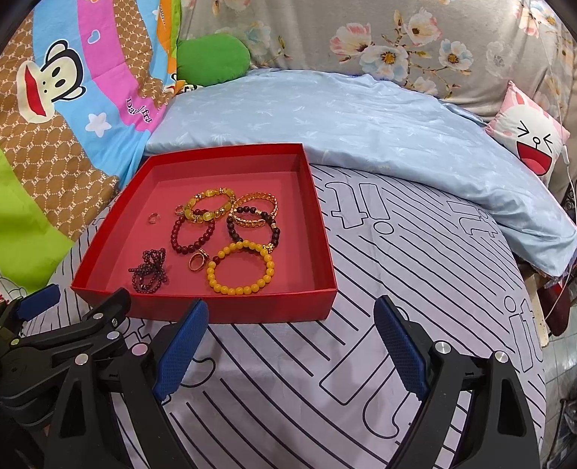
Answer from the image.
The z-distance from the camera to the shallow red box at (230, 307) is 158mm.
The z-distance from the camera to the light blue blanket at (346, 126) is 419mm.
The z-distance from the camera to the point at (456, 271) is 220mm.
